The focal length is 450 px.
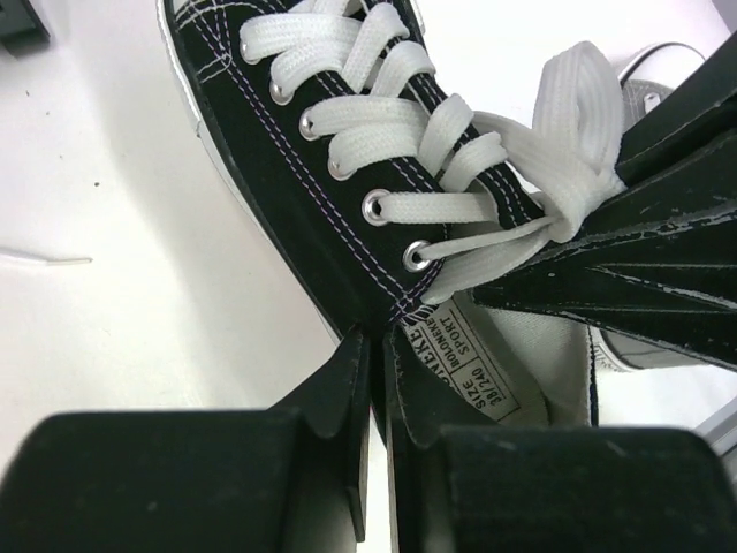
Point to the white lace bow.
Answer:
(564, 127)

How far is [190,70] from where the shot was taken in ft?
0.446

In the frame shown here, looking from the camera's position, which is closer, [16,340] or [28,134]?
[16,340]

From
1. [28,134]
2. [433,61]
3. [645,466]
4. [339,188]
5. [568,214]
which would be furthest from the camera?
[433,61]

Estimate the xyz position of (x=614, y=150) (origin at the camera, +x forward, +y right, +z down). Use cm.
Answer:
(10.7, 5.8, -3.0)

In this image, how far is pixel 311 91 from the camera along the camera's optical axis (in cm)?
12.4

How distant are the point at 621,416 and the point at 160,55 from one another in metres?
0.374

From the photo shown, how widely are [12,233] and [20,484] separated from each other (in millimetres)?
256

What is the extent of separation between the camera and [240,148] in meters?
0.136

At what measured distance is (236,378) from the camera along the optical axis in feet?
0.791

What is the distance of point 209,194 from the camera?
0.259m

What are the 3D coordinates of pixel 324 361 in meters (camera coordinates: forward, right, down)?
(0.255, -0.028, 0.048)

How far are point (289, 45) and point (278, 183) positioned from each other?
0.126 feet

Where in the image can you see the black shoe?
(288, 150)

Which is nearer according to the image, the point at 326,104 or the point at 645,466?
the point at 645,466

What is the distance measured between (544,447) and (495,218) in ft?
0.286

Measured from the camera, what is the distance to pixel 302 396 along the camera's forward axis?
0.087 meters

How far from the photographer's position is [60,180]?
24.0 centimetres

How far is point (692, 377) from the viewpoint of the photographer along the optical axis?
0.322 metres
